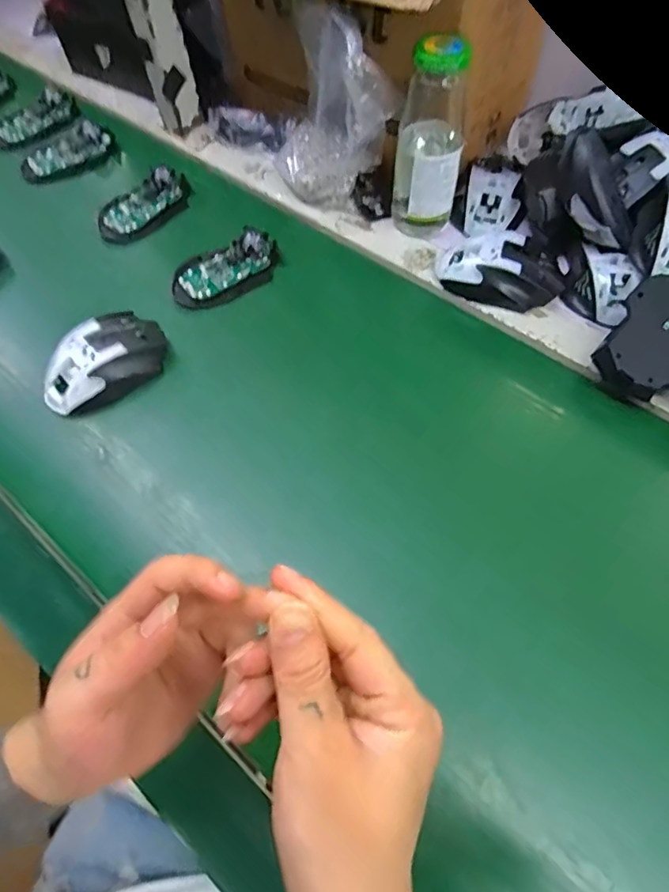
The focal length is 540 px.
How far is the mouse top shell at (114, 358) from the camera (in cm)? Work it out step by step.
Edges: (44, 401), (161, 328)
Real size ≈ 12.3 cm
Size in the image = √((161 − 44)² + (401 − 328)²) = 138 px
Distance from the camera = focal length × real size / size in the image = 540 × 12.3 / 138 = 48.1 cm
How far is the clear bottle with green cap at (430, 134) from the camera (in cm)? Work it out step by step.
Edges: (442, 33), (420, 236)
Real size ≈ 19.4 cm
Size in the image = √((442 − 420)² + (236 − 33)²) = 204 px
Distance from the camera = focal length × real size / size in the image = 540 × 19.4 / 204 = 51.4 cm
